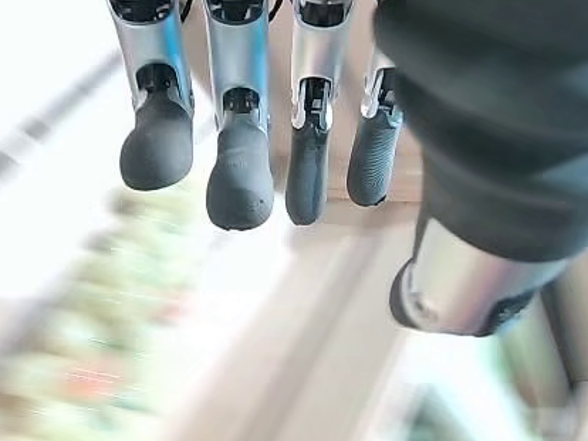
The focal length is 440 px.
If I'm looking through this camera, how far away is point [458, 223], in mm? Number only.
72
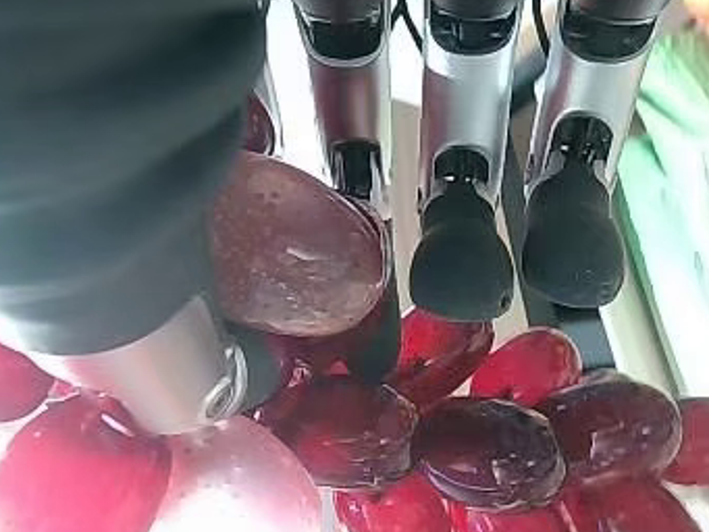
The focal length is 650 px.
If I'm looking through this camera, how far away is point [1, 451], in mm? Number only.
89
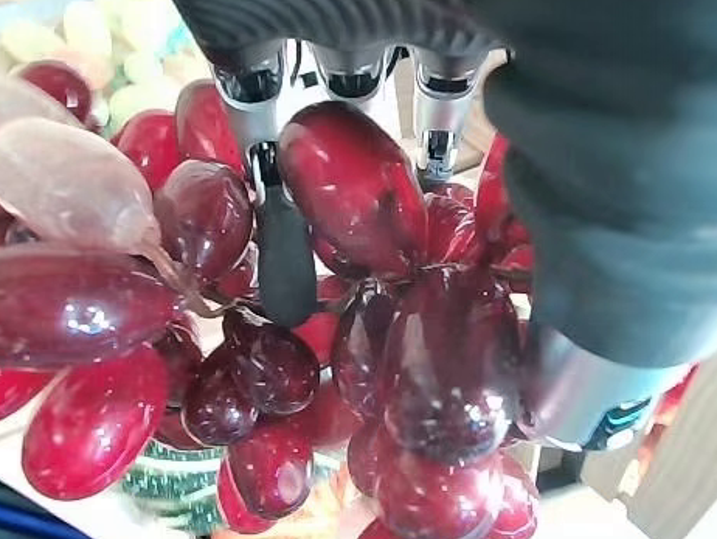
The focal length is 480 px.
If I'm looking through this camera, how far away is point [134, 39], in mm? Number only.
270
